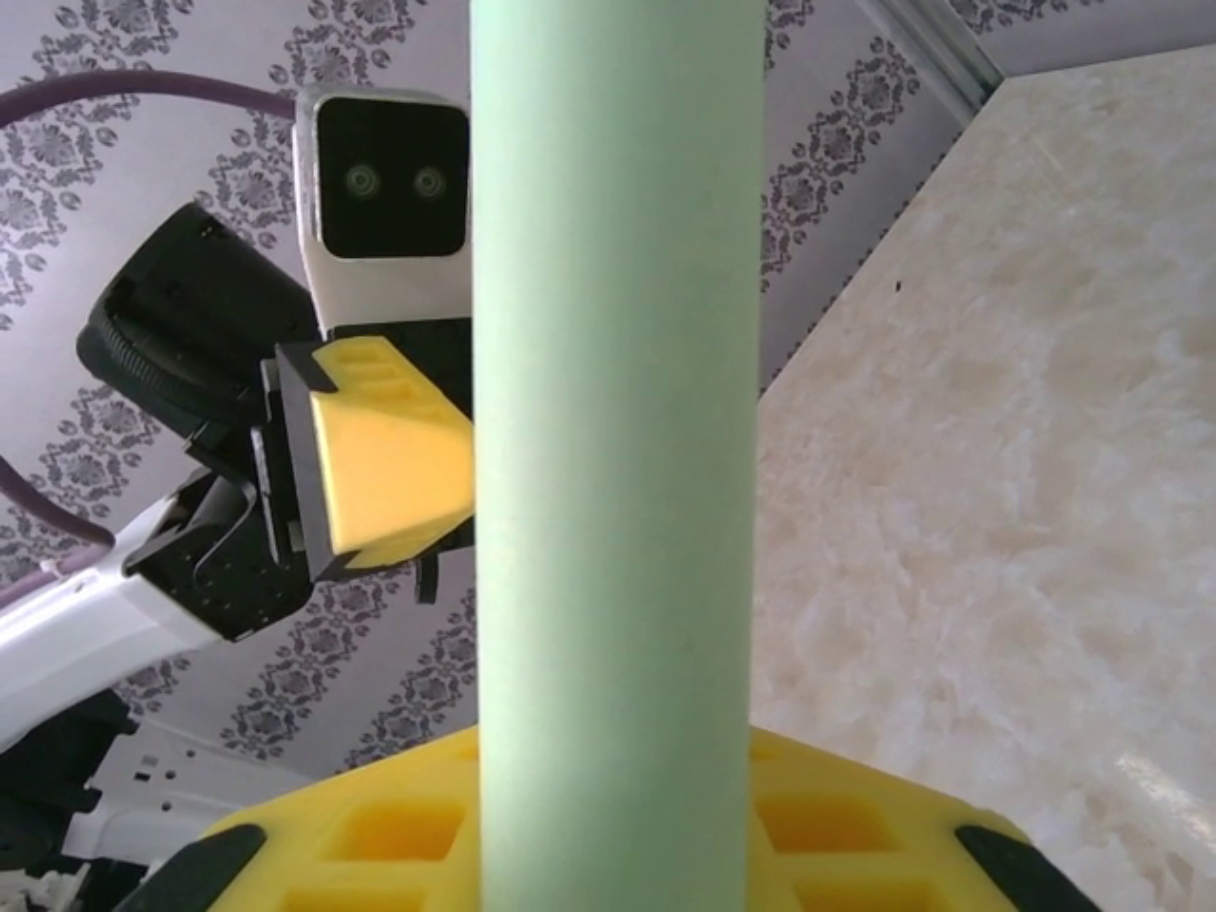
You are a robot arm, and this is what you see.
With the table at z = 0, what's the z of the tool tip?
31.3 cm
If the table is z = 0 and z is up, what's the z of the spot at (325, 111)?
39.3 cm
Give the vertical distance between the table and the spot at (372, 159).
37.9 cm
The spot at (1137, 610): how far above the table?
0.0 cm
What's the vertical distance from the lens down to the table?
36.9 cm
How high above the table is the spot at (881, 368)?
0.0 cm
